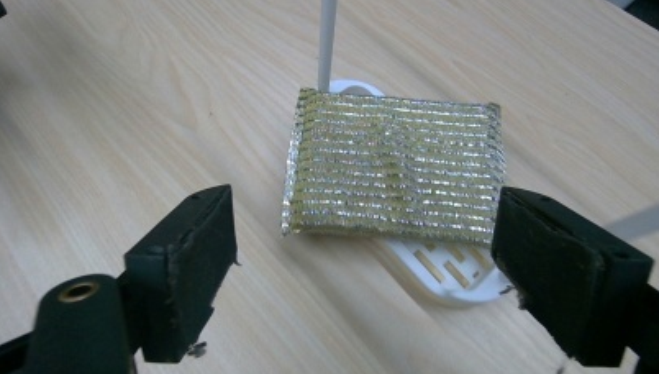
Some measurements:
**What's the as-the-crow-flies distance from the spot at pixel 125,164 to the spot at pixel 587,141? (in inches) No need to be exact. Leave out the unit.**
13

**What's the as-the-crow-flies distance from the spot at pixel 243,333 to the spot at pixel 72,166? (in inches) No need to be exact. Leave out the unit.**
6

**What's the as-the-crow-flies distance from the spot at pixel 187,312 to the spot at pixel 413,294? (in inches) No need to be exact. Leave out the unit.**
6

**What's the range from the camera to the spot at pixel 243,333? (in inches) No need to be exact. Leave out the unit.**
8

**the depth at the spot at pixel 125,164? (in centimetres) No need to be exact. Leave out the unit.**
24

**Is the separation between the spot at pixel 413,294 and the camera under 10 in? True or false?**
true

